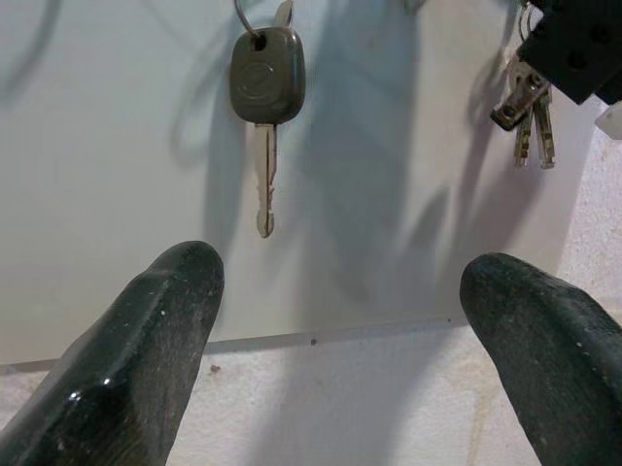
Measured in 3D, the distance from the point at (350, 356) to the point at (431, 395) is 2.6 inches.
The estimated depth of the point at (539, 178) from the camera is 8.1 inches.
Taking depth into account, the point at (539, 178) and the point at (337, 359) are 5.6 inches apart.
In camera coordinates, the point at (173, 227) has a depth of 6.4 inches.
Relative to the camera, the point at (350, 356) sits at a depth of 8.4 inches.
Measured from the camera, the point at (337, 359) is 8.3 inches away.
